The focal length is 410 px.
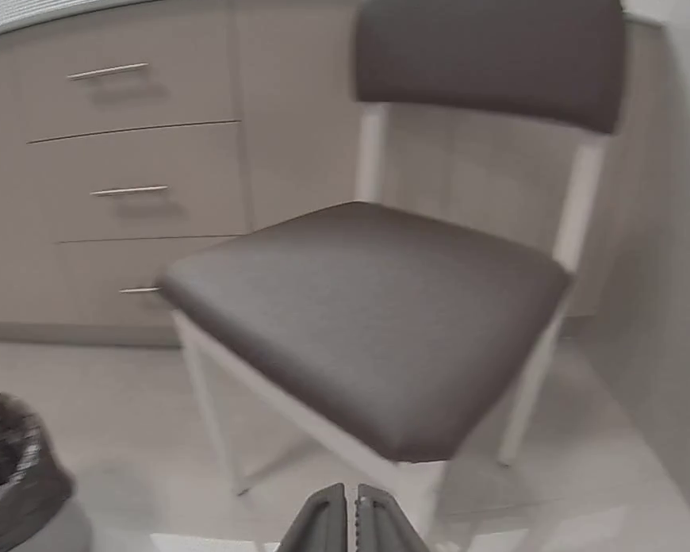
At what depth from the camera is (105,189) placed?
2.417 feet

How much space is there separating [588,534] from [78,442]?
3.244 feet

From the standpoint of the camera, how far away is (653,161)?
2.295 ft

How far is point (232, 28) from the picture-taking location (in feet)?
1.985

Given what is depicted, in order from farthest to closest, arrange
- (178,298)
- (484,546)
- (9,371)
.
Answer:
1. (9,371)
2. (484,546)
3. (178,298)

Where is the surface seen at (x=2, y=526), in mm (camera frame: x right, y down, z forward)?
(-418, 305, 359)

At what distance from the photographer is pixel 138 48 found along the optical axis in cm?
60.9

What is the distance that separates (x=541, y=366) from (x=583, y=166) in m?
0.309

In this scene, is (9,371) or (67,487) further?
(9,371)

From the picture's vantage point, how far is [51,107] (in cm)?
64.4

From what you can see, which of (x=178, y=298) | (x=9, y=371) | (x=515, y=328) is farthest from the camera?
(x=9, y=371)

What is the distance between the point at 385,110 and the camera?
630 millimetres

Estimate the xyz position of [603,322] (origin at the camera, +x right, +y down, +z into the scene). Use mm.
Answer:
(630, 113, 900)

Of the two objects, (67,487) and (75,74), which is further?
(75,74)

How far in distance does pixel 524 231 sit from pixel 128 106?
31.73 inches

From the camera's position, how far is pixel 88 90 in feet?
2.088

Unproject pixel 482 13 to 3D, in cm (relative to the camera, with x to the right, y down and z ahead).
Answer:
(17.4, -33.2, 45.1)

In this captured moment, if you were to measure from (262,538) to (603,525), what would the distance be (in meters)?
0.587

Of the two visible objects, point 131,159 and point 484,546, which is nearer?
point 484,546

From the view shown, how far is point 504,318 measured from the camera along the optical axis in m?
0.355

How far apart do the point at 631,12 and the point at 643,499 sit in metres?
0.984

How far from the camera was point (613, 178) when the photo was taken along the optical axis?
75.1cm

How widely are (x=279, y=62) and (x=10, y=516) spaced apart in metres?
0.767
